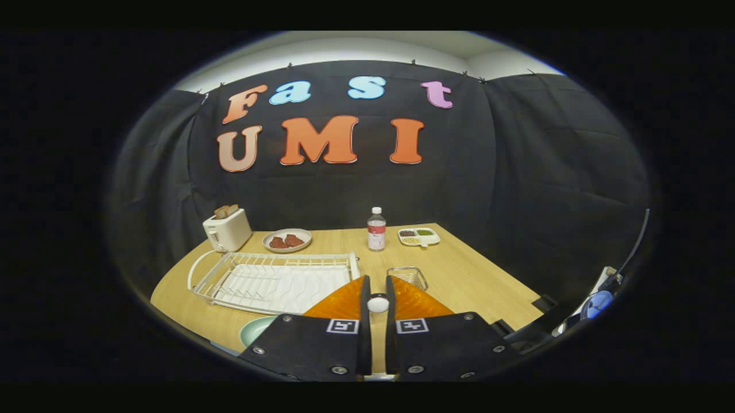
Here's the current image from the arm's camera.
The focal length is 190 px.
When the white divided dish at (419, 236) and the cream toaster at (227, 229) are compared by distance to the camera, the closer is the cream toaster.
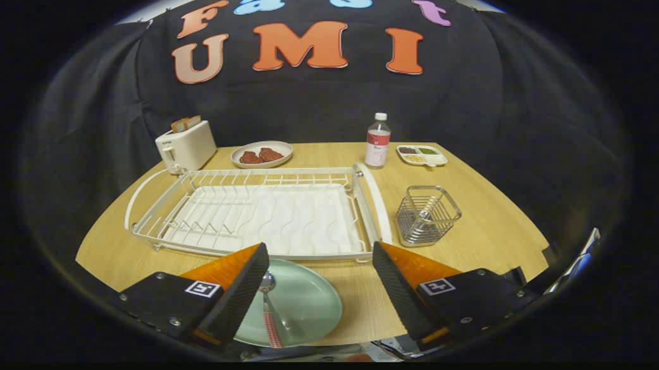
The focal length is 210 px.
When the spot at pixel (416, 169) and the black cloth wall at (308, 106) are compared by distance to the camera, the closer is the spot at pixel (416, 169).
